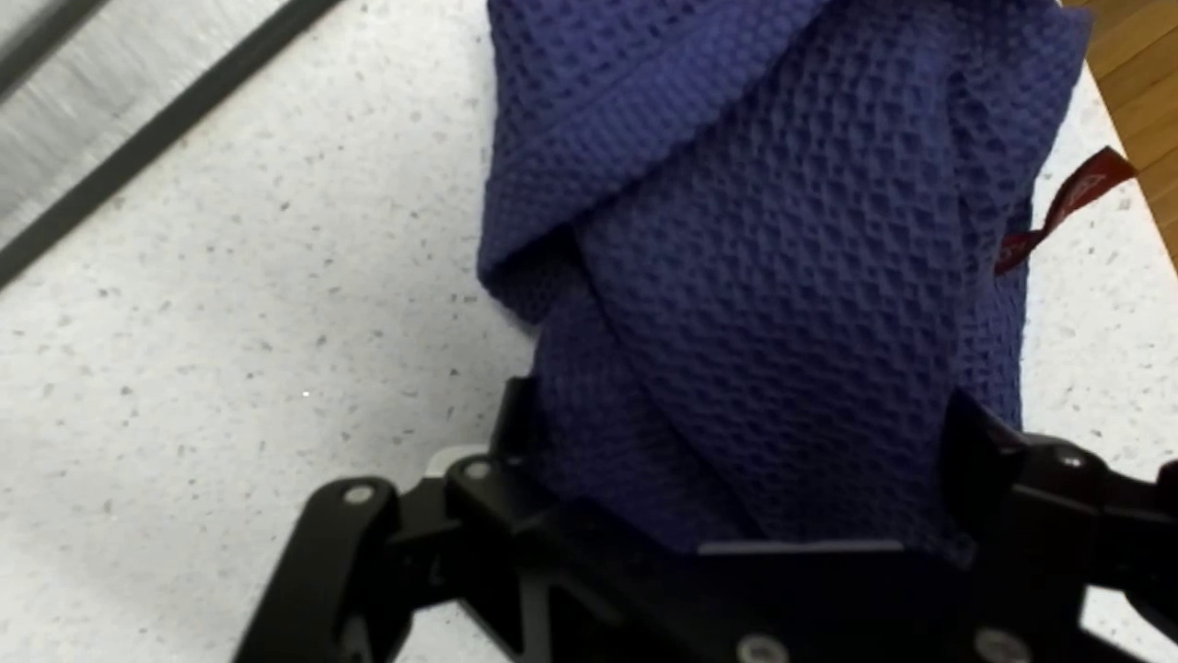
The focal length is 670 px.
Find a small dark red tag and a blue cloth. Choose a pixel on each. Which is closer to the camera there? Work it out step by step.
Small dark red tag: pixel (1106, 168), depth ≈ 15.2 cm
Blue cloth: pixel (770, 155), depth ≈ 13.0 cm
Comparison: 13.0 < 15.2
Closer to the camera: blue cloth
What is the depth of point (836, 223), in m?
0.13
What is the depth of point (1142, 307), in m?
0.20
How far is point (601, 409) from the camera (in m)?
0.15
